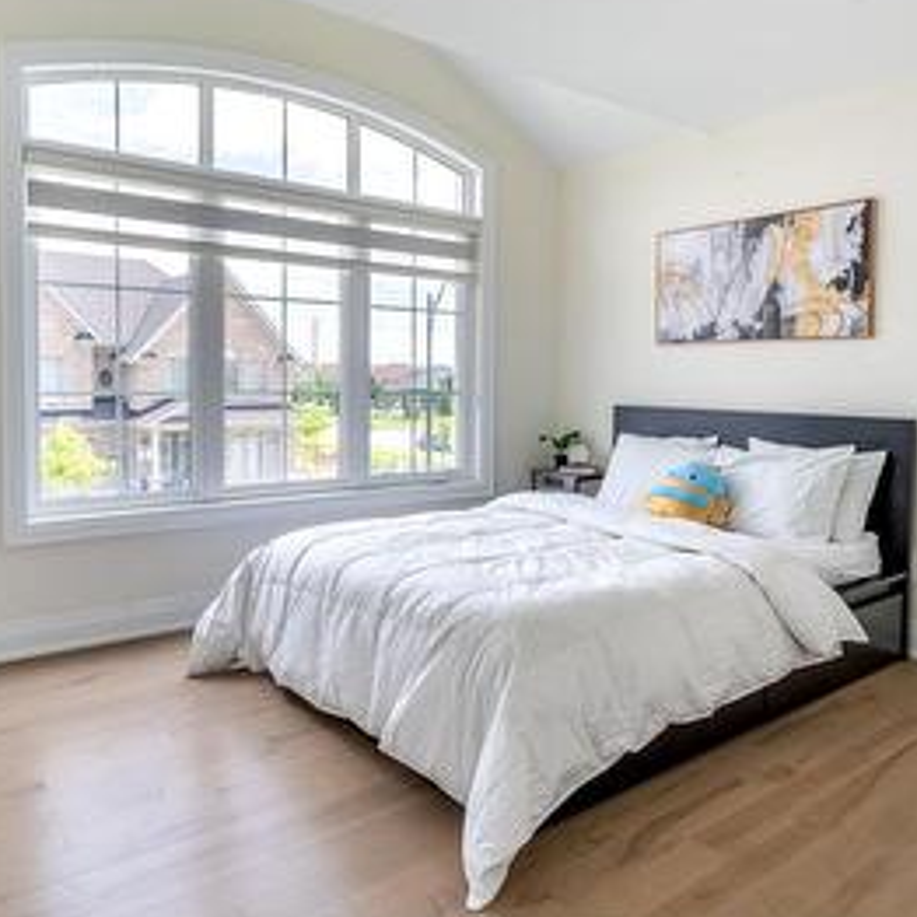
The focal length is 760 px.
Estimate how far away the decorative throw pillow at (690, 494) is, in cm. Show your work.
Edges: (647, 496), (732, 496)
Physical size ≈ 36.9 cm
Size in pixels = 732 - 647 = 85 px
Distance = focal length * physical size / size in pixels = 760 * 36.9 / 85 = 329.9 cm
